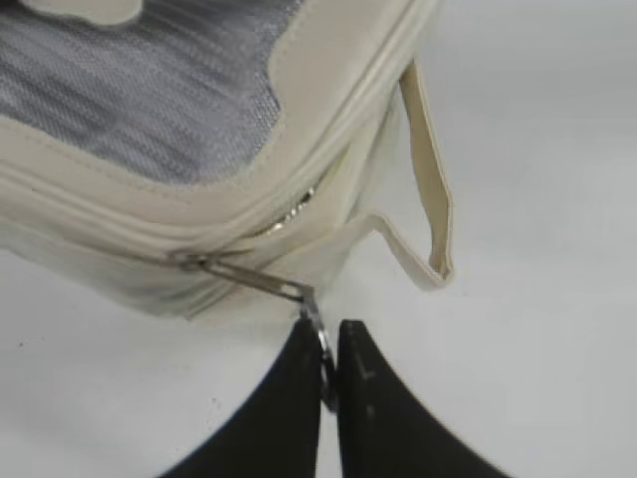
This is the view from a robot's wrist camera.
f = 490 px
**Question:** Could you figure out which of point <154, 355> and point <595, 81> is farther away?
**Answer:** Point <595, 81>

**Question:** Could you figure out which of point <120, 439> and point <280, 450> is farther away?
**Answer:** Point <120, 439>

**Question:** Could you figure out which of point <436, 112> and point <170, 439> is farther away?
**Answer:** Point <436, 112>

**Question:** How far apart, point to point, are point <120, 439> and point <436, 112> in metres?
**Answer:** ~0.237 m

